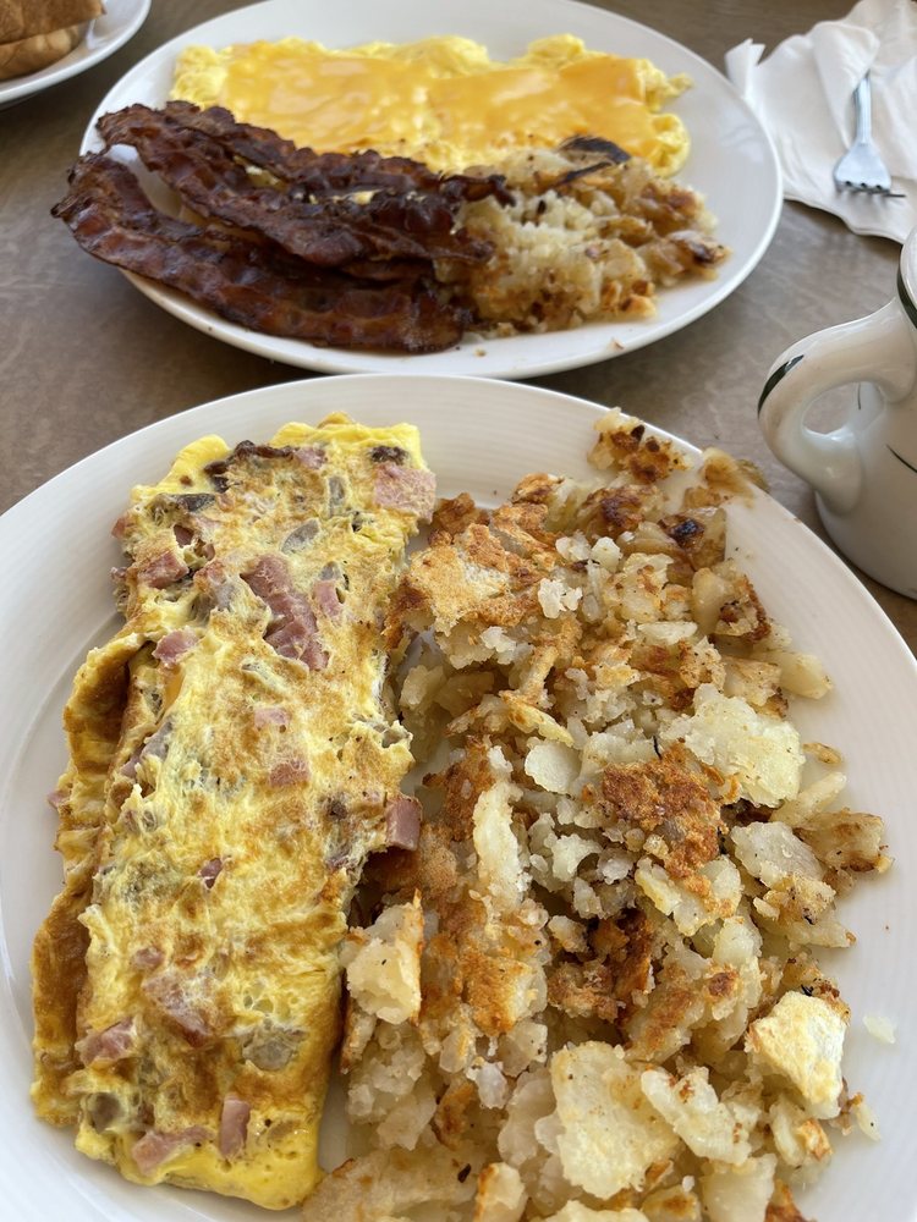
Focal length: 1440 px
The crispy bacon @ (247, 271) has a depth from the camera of forty-eight centimetres.
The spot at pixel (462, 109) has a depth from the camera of fifty-five centimetres.
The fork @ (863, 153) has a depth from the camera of fifty-six centimetres.
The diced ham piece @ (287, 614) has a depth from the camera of thirty-seven centimetres.
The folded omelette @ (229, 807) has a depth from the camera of thirty-five centimetres.
